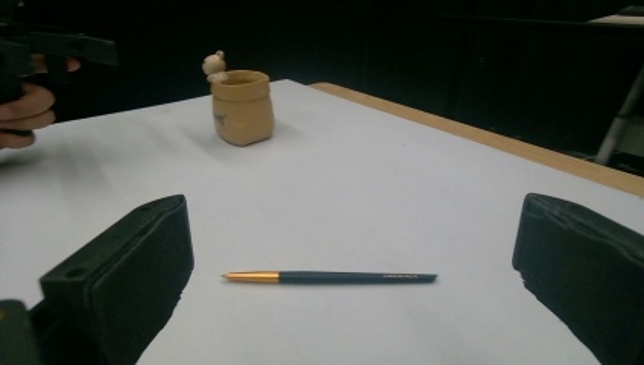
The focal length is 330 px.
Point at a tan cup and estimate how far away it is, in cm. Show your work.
Location: (242, 105)
Endpoints: (213, 111), (270, 103)
Size in the image = sqrt((270 - 213)**2 + (111 - 103)**2) = 58 px
Real size ~ 7.1 cm
Distance from the camera = focal length * real size / size in the image = 330 * 7.1 / 58 = 40.4 cm
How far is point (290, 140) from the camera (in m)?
0.434
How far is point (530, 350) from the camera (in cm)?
18.5
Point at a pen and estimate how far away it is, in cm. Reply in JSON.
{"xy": [249, 277], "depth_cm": 22.5}
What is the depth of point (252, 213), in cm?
29.6
